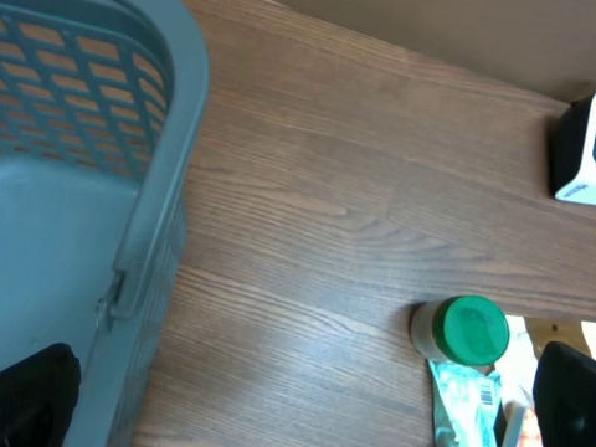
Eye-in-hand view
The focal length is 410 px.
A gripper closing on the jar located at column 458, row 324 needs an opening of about 60mm.
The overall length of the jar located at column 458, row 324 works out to 98mm.
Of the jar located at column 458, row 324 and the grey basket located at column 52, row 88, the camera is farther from the jar.
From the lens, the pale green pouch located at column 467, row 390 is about 420mm away.
